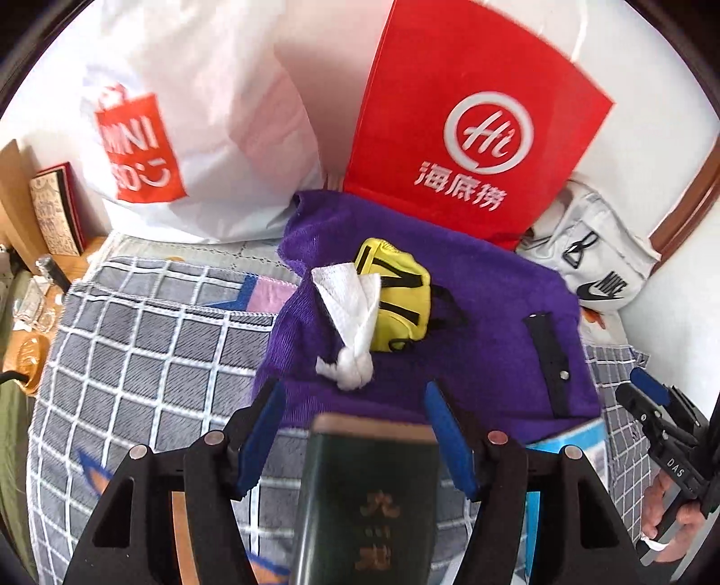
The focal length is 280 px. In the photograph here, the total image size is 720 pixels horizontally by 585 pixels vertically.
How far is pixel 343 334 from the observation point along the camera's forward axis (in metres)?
0.19

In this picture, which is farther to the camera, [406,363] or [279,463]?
[406,363]

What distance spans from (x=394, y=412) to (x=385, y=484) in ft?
0.17

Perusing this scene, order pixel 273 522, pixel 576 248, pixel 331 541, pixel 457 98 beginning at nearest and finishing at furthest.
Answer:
pixel 331 541 < pixel 273 522 < pixel 457 98 < pixel 576 248

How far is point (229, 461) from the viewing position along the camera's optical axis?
0.07 m

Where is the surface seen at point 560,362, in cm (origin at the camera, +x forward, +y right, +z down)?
(27.0, 25.3, 6.2)

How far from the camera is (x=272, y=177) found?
196 millimetres

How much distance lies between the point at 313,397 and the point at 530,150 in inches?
11.12

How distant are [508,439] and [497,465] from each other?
13 mm

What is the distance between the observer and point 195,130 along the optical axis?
0.388 feet

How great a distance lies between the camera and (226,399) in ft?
0.60

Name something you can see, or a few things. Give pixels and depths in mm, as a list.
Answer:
- purple towel [473, 324]: 270 mm
- white shopping bag [180, 135]: 119 mm
- red bag [473, 126]: 185 mm
- grey checked quilt [149, 360]: 179 mm

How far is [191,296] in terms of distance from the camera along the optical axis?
214 mm

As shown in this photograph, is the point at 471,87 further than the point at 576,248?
No

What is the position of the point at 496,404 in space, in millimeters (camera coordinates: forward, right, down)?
(230, 134, 87)

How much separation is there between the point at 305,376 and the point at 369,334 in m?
0.05

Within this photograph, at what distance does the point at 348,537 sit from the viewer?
0.11 metres

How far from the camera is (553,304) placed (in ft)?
0.97
